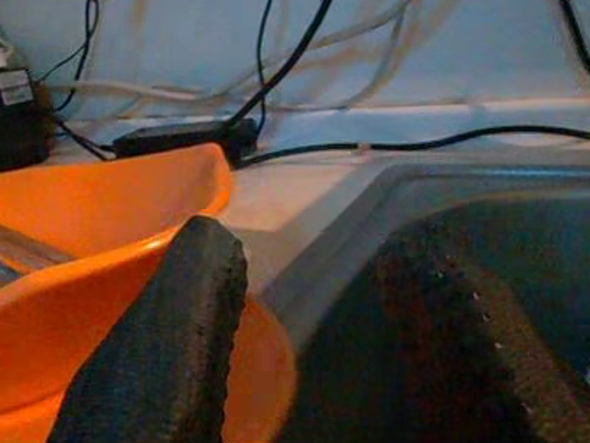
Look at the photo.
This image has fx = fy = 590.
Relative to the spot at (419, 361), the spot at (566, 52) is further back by 13.9 inches.
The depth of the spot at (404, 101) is 19.9 inches.
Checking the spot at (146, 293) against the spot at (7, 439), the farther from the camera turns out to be the spot at (7, 439).
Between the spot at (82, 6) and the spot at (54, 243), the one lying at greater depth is the spot at (82, 6).
